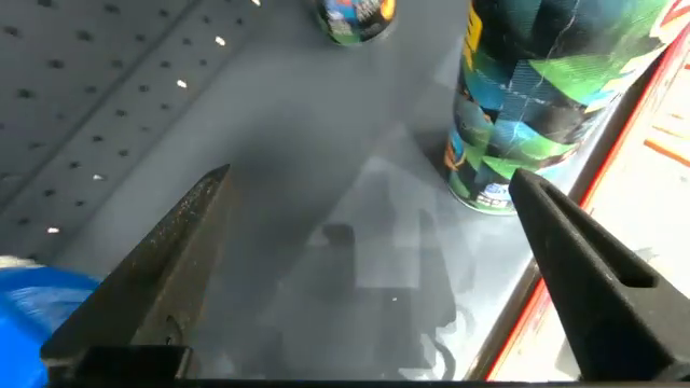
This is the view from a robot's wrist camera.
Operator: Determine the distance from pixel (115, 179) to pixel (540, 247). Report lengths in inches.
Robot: 11.5 in
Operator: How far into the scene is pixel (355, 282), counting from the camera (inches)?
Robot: 8.7 in
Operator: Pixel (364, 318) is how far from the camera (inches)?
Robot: 8.4 in
